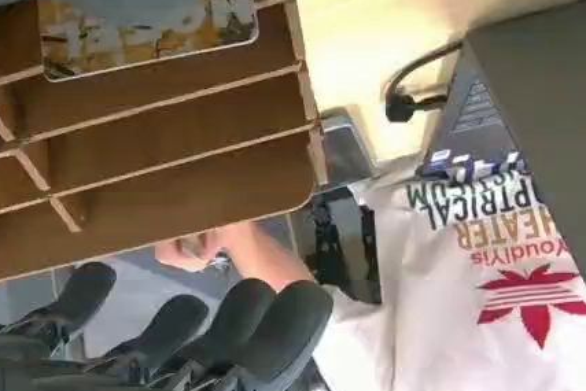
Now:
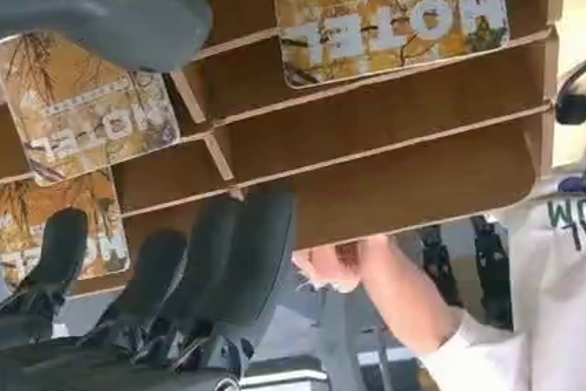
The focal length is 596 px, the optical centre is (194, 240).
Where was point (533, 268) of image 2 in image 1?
[396, 246]
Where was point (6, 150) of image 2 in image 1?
out of view
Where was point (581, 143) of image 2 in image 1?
[416, 136]
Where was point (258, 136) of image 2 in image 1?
[73, 149]
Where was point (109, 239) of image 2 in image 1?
out of view
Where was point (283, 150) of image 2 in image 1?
[95, 162]
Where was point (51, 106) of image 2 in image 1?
out of view
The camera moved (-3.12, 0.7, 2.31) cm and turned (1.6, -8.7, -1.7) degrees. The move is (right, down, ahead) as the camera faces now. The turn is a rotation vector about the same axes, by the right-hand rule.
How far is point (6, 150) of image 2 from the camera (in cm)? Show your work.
Same point in image 1: out of view, so can't triangulate
Depth ~ 20.5 cm
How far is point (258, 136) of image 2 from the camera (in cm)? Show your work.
Same point in image 1: (73, 149)
Lens distortion: small
With the camera's turn undone = (73, 149) rotated by (-1.6, 8.7, 1.7) degrees = (168, 165)
Disparity in x = 168 - 258 = -90 px
Pixels from centre = 168 - 194 = -26 px
Depth = (focal length * move right - pixels from centre * move ahead) / disparity = (596 * (-3.12) - (-26) * 2.31) / (-90) = (-1859.52 - (-60.06)) / (-90) = -1799.46 / (-90) = 20.0 cm
